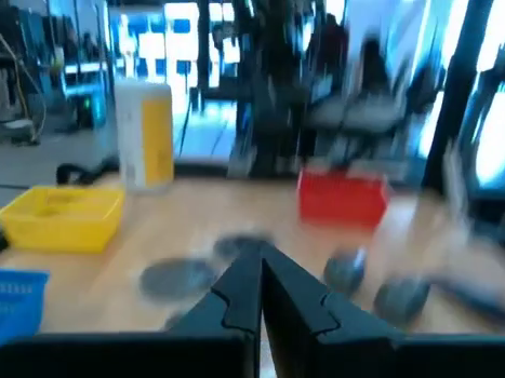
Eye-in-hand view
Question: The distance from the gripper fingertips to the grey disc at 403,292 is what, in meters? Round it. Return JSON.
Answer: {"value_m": 0.33}

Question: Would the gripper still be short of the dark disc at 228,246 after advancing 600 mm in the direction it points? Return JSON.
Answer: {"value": false}

